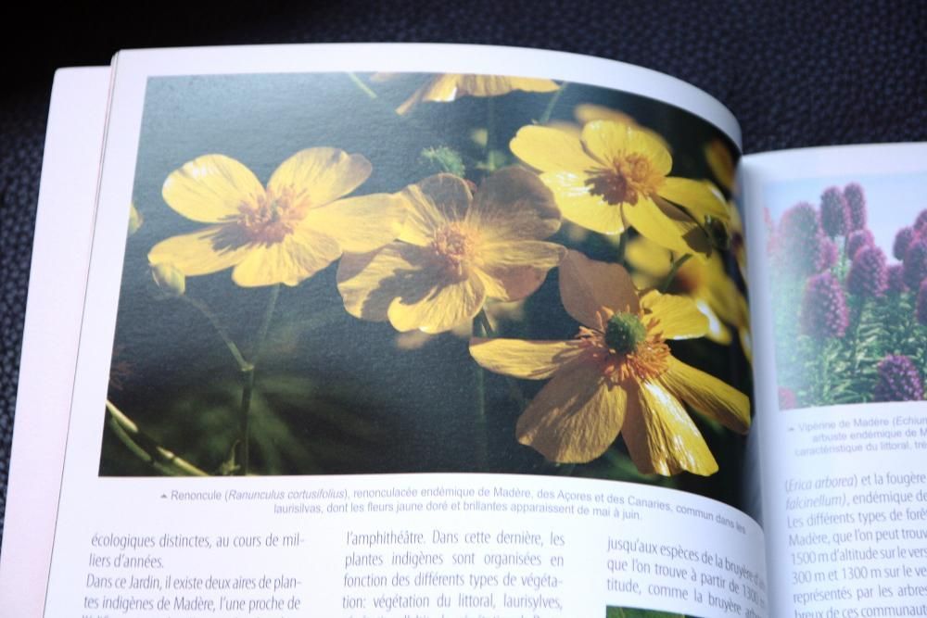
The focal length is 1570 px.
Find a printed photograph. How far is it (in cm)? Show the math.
Location: (429, 282)
Edges: (123, 272), (744, 296)
Size in the image = √((744 − 123)² + (296 − 272)²) = 621 px
Real size ≈ 13.5 cm
Distance = focal length × real size / size in the image = 1570 × 13.5 / 621 = 34.1 cm
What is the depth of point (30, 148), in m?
0.387
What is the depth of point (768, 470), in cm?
34.8
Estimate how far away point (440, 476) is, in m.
0.325
